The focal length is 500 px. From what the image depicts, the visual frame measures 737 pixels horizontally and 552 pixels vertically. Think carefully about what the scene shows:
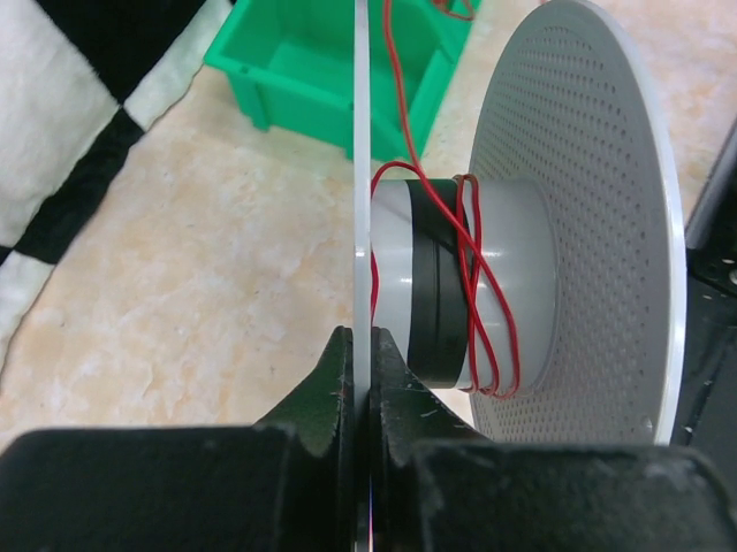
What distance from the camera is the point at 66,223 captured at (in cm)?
40.2

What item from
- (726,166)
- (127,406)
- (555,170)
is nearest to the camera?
(555,170)

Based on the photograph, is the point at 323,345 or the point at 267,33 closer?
the point at 323,345

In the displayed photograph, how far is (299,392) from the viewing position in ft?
0.323

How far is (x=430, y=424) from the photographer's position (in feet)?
0.275

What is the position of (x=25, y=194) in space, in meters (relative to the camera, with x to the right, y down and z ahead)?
(-0.255, -0.060, 0.364)

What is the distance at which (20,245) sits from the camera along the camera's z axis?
380 millimetres

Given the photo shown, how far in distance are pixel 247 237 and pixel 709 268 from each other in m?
0.381

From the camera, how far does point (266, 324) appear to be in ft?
1.313

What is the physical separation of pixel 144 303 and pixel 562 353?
35.1 centimetres

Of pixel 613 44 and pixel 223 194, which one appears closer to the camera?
pixel 613 44

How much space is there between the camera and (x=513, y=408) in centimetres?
18.3

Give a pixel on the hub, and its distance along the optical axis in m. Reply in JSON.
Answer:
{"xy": [514, 277], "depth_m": 0.159}

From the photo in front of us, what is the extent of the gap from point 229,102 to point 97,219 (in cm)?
15.7

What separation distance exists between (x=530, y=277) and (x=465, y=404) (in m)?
0.237

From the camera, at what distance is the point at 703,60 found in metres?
0.469

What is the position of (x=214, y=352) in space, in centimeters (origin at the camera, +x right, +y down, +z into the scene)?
(-12.2, 6.1, 39.4)

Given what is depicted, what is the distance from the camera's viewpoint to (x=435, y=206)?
6.52 inches
